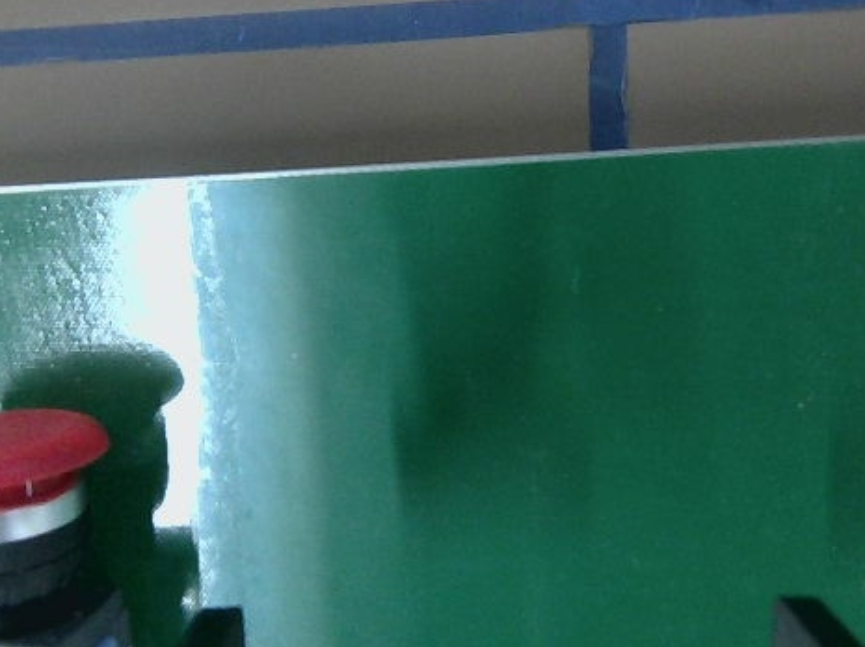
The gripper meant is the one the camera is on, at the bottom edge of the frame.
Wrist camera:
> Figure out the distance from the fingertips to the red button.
9.8 centimetres
